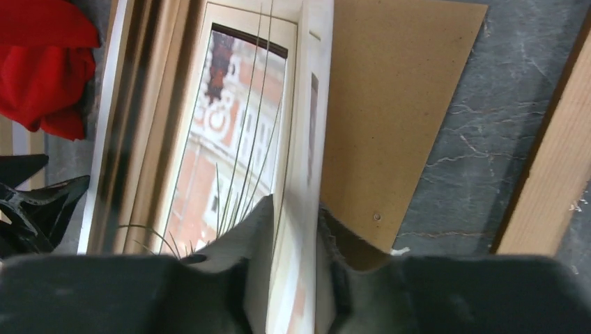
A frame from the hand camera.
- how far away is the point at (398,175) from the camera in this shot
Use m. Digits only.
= 0.154
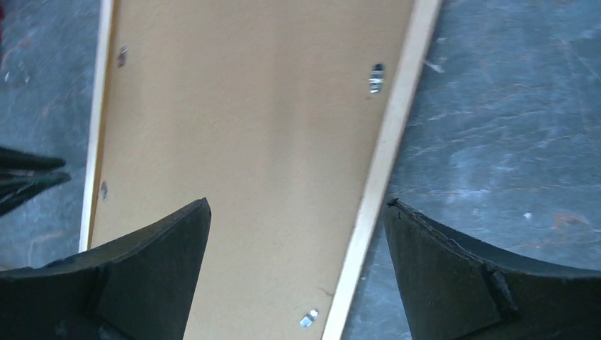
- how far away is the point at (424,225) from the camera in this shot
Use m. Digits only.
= 0.106
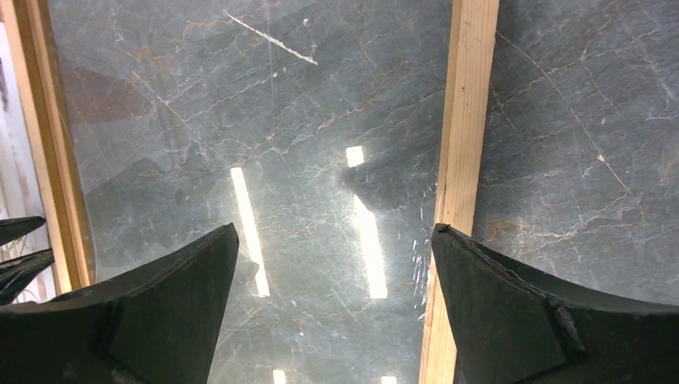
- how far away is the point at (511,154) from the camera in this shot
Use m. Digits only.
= 0.171
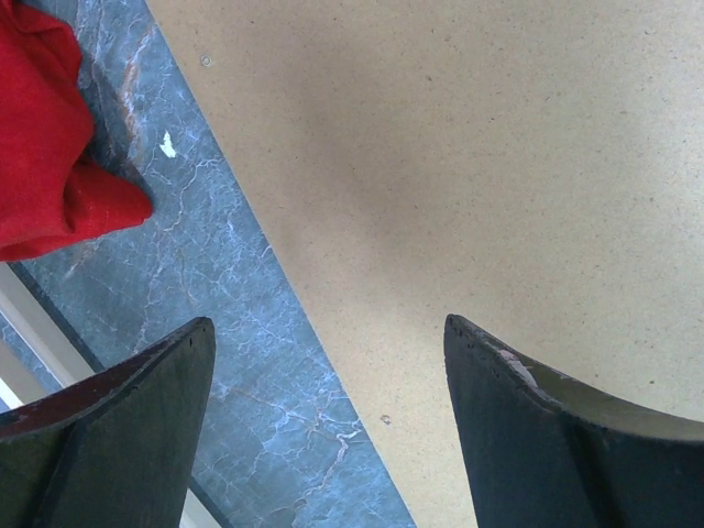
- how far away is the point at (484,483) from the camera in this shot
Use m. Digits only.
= 0.109
